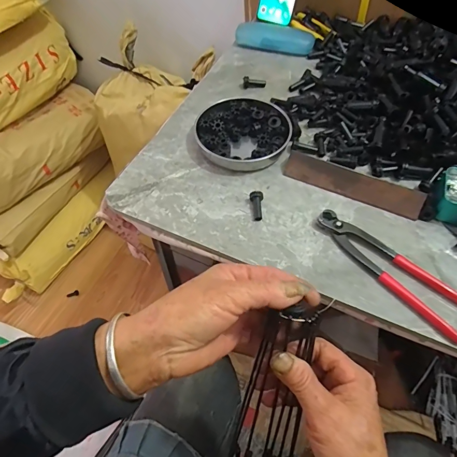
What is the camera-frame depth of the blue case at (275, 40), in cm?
66.1
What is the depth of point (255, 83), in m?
0.595
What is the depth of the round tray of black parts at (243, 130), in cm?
52.2
